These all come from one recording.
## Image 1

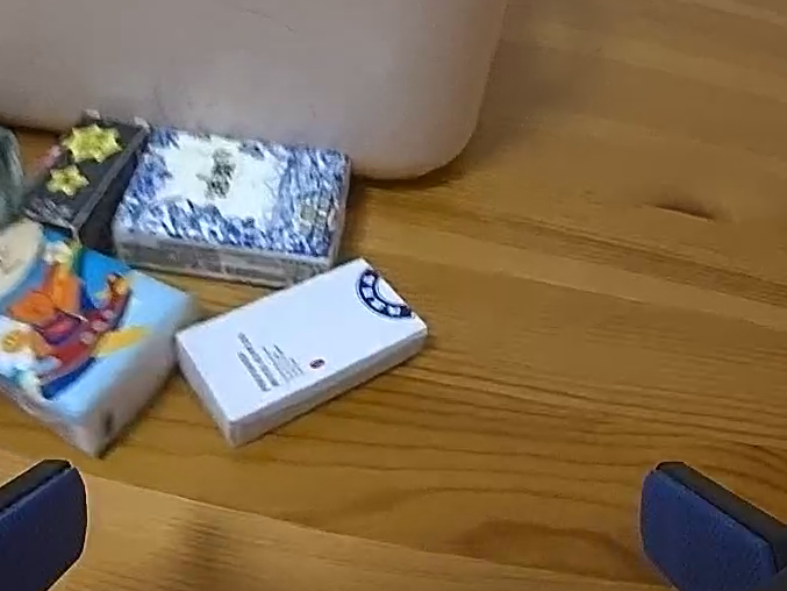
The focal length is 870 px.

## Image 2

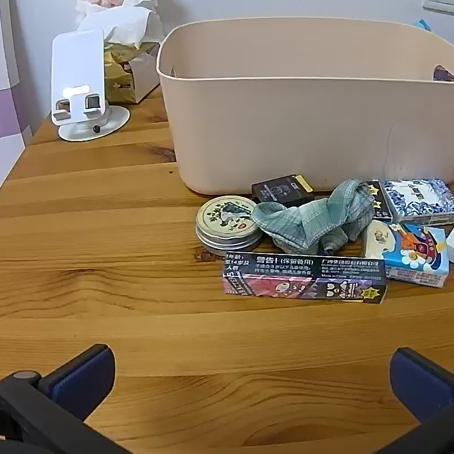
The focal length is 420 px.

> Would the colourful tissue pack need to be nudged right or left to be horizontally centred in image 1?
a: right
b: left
a
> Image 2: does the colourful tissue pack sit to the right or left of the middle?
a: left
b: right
b
